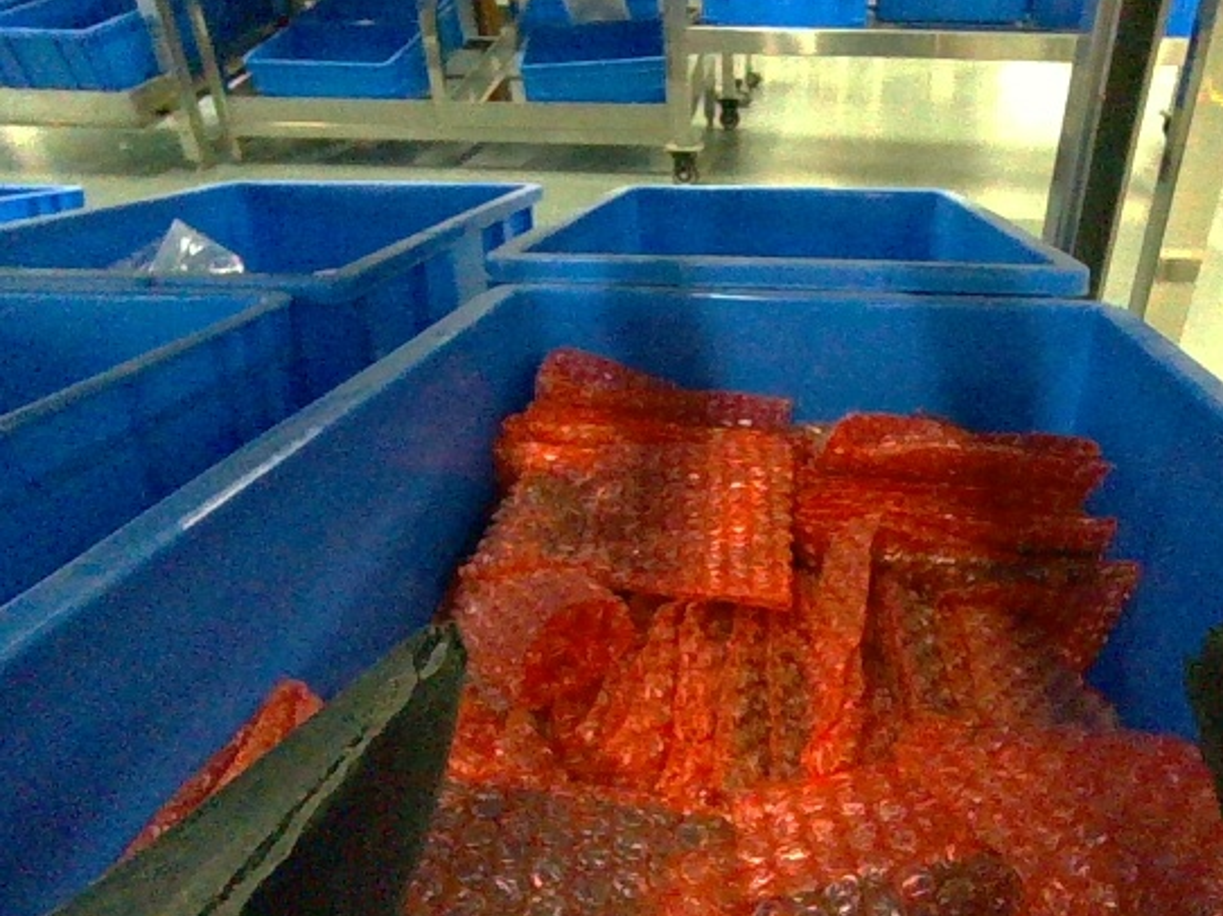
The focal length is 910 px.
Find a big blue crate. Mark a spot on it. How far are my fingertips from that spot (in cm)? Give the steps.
Where the fingertips would meet: at (819, 648), depth ≈ 10.1 cm
Big blue crate: at (689, 217), depth ≈ 94.8 cm
Ahead = object depth - fingertip depth = 94.8 - 10.1 = 84.7 cm
Right of the fingertips ≈ -6.1 cm
Down from the fingertips ≈ -26.0 cm
Straight-line distance = sqrt(ahead^2 + right^2 + down^2) = sqrt(84.7^2 + (-6.1)^2 + (-26.0)^2) = 88.8 cm
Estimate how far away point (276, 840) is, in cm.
6.6
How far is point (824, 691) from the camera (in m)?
0.305
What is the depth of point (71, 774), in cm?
21.2
